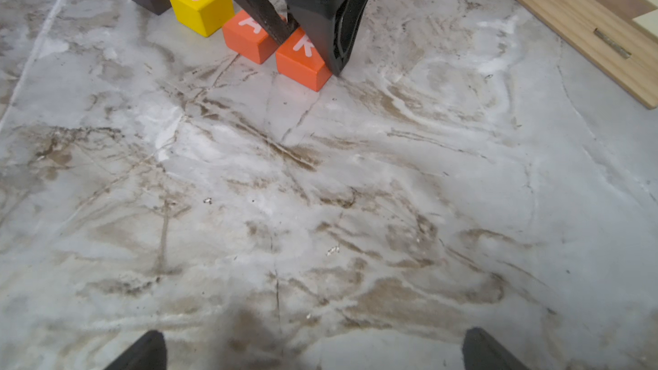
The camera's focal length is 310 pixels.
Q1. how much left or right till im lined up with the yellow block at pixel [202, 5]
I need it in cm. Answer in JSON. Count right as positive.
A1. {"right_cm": -7.3}

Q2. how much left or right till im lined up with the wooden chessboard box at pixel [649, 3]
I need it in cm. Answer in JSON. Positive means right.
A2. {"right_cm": 20.2}

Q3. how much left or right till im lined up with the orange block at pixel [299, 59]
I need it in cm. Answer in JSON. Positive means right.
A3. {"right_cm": -1.1}

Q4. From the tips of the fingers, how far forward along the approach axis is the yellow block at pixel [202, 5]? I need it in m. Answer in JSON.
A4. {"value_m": 0.153}

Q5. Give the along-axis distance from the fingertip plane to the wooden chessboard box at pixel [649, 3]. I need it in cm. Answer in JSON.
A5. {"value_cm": 14.9}

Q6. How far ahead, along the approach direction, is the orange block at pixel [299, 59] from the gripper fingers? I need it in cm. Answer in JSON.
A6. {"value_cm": 12.4}

